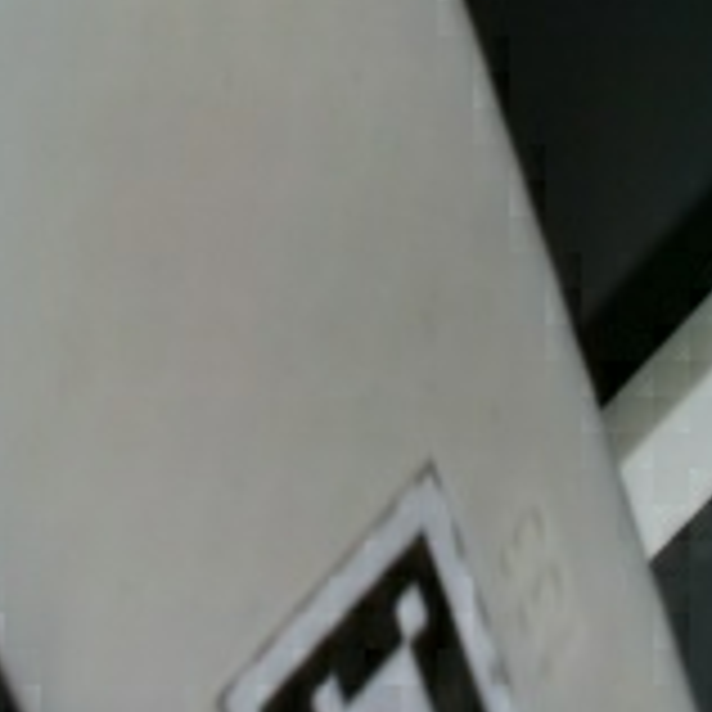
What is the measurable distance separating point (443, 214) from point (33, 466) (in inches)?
1.69

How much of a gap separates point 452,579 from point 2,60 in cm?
5.1

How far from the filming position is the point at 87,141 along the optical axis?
0.070m

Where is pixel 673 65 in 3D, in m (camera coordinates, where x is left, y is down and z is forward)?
(-0.101, -0.052, 0.223)

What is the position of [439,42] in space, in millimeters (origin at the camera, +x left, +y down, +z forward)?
(-8, -17, 68)

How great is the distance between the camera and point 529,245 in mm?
70

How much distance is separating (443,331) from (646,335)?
18.7 cm

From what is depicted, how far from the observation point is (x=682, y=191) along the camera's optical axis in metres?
0.228

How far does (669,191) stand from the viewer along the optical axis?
8.99 inches

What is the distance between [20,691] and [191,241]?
3.3 centimetres

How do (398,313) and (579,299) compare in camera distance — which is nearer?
(398,313)

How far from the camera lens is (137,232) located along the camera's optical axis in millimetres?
71

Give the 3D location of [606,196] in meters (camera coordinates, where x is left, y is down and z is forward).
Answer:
(-0.082, -0.030, 0.230)

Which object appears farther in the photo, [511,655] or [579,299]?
[579,299]

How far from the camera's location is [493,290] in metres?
0.070

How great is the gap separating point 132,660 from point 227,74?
0.035m

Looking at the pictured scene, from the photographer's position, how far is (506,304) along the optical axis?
0.070 m

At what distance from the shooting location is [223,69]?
0.069 m

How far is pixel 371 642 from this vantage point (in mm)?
74
